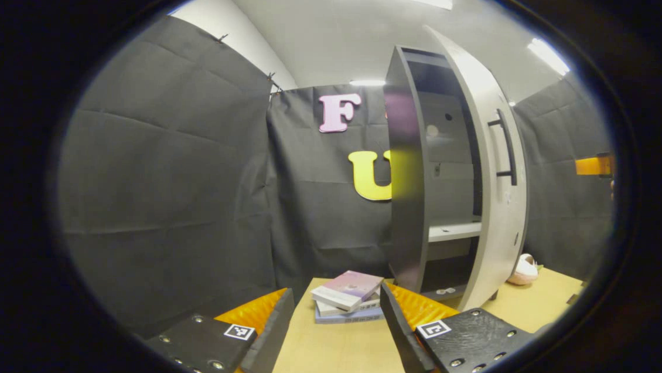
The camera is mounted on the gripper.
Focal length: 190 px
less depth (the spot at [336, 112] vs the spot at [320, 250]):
The spot at [320, 250].
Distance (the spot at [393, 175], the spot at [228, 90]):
36.4 inches.
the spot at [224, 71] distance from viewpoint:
27.2 inches.
